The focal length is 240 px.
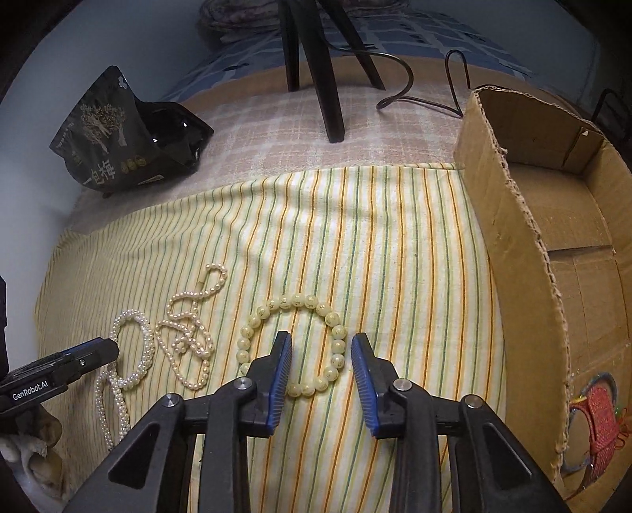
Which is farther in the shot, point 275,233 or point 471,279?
point 275,233

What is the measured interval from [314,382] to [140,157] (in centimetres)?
25.3

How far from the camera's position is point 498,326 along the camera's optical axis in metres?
0.104

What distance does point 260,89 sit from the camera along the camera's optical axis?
0.826ft

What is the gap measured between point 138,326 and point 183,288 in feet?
0.196

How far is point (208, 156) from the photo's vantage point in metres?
0.212

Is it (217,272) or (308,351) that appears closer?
(308,351)

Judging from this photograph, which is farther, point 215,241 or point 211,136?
point 211,136

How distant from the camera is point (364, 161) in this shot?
163 millimetres

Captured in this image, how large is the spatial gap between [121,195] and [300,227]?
0.283m

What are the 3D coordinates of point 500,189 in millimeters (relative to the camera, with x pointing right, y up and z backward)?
(78, 36, -78)

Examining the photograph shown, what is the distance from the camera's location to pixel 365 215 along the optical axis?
14.3 cm

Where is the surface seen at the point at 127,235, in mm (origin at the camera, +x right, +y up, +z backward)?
(-199, 41, -195)

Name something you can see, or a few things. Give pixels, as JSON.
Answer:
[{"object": "bead bracelet", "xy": [336, 347]}]

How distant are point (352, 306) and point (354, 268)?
2.1 cm

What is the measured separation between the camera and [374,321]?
0.400ft

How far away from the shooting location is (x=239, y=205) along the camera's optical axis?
16.7cm

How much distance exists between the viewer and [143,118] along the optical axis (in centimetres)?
13.8
